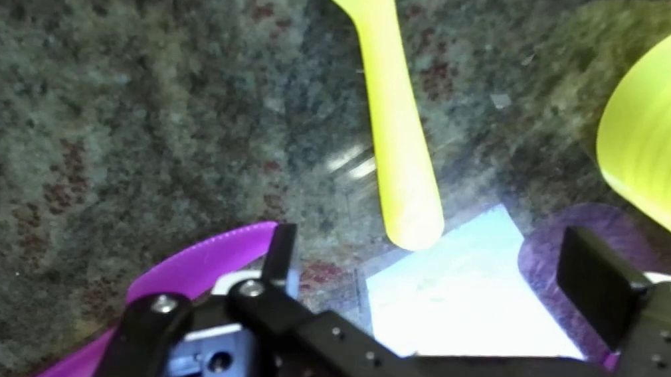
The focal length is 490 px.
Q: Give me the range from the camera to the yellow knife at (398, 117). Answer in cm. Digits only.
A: 16.8
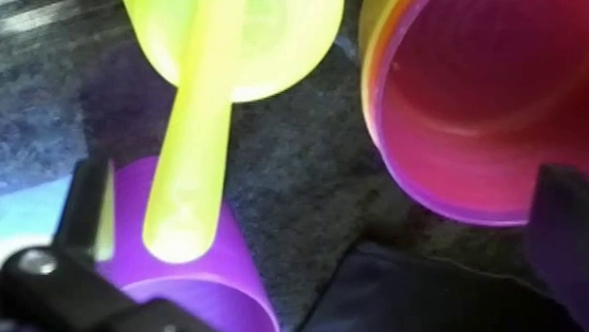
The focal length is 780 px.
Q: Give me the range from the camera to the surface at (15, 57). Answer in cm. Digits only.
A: 28.7
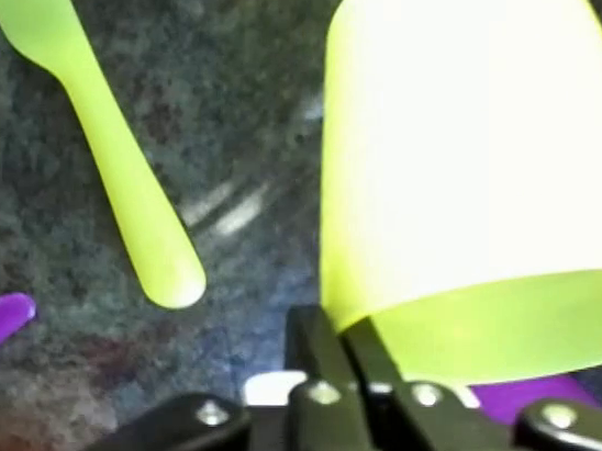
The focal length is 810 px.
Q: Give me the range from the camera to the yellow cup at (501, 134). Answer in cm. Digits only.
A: 15.1
